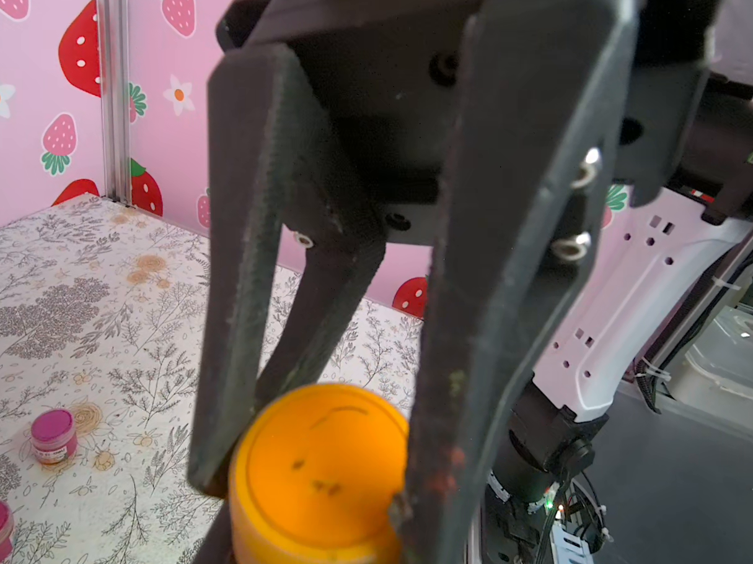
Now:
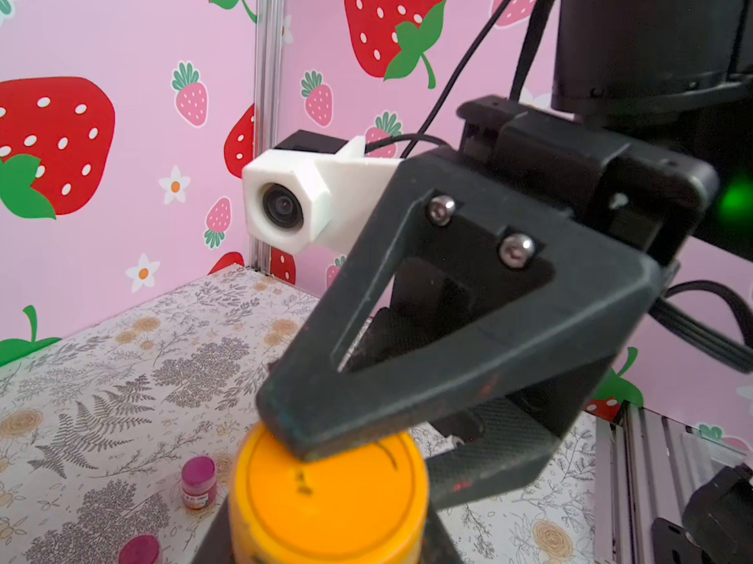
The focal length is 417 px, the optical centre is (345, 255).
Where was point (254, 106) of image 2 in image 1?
[96, 1]
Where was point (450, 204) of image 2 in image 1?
moved
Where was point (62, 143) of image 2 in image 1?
out of view
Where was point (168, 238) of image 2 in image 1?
out of view
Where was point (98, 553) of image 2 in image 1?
out of view
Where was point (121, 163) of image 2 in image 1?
out of view
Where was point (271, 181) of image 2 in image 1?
moved
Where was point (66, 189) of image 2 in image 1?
out of view
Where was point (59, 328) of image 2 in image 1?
out of view
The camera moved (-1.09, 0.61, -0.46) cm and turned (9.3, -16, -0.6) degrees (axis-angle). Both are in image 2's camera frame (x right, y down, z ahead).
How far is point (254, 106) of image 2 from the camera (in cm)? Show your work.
In image 1: (96, 1)
Lens distortion: small, but non-square pixels can throw off triangulation
Depth by eye: about 79.3 cm
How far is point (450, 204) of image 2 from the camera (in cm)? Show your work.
In image 1: it moved, so can't triangulate
Depth by eye: about 10.3 cm
